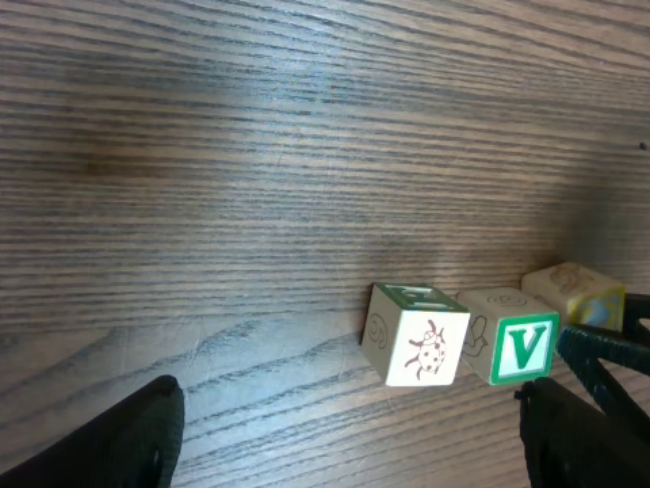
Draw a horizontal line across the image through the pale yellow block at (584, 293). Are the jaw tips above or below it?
In the image, the jaw tips are below the pale yellow block at (584, 293).
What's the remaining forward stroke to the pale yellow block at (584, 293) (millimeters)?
To be level with the pale yellow block at (584, 293), the gripper must still advance 86 millimetres.
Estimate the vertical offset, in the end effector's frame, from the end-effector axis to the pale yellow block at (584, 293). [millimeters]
The TCP, moving up or down in the gripper frame to center on the pale yellow block at (584, 293), needs to go 27 millimetres down.
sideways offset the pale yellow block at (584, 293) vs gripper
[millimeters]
With respect to the gripper tips, the lateral displacement of the pale yellow block at (584, 293) is 99 millimetres right.
